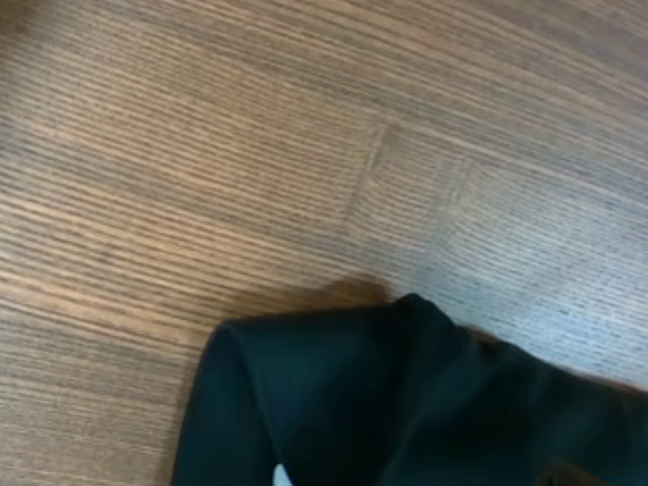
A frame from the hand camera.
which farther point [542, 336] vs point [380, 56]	Point [542, 336]
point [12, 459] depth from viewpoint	20 centimetres
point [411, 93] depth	23 centimetres
